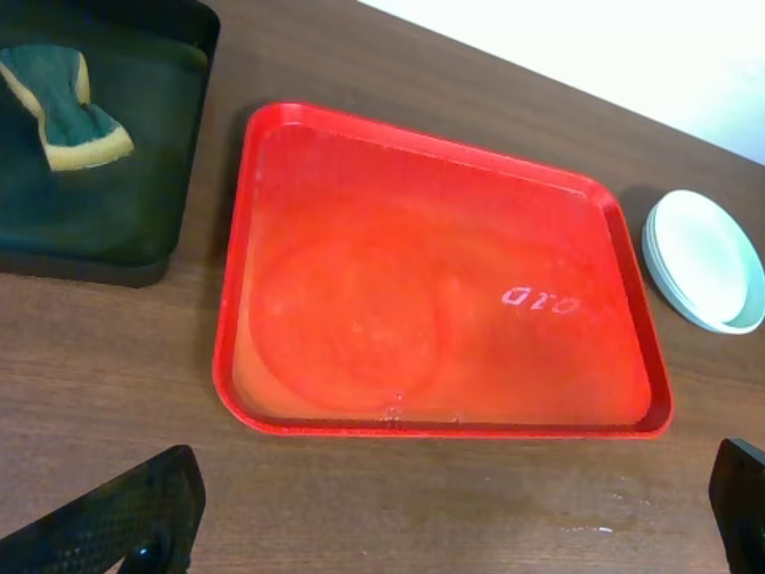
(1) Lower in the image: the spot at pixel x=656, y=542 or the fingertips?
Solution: The spot at pixel x=656, y=542.
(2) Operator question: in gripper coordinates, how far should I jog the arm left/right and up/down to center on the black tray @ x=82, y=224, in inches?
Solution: Left: 10.4 inches, then down: 1.8 inches.
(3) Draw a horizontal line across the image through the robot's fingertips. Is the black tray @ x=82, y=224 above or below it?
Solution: Above.
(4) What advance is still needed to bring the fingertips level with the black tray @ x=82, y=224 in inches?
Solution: 10.6 inches.
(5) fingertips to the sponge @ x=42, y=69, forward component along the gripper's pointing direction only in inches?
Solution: 12.9 inches.
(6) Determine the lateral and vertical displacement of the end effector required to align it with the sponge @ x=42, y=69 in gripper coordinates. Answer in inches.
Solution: Left: 11.8 inches, then up: 2.0 inches.
